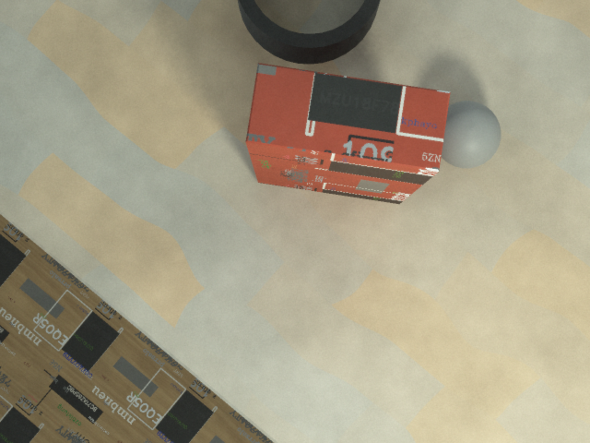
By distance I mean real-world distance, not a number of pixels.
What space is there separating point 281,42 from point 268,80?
154mm

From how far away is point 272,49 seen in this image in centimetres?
69.8

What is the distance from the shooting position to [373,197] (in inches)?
27.20

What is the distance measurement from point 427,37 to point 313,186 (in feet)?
0.426

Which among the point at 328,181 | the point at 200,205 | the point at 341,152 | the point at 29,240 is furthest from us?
the point at 29,240

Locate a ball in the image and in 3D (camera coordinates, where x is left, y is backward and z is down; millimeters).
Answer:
(470, 135), at (-108, -668, -53)

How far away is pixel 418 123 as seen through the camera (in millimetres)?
517

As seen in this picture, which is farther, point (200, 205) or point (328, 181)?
point (200, 205)

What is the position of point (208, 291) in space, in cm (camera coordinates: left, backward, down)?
(5.6, -70.3, 4.5)

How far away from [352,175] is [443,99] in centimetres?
8.7

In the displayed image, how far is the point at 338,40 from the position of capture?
2.184ft

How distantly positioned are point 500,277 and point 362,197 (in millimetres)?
104

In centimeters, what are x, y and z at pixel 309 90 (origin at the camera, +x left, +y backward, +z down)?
(-0.7, -51.8, -6.2)

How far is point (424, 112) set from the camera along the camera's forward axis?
0.518 meters

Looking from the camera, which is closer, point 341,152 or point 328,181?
point 341,152

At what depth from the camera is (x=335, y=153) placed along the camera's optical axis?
0.516 metres

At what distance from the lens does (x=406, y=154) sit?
51.6cm

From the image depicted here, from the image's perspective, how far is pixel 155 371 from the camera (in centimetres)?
150.0
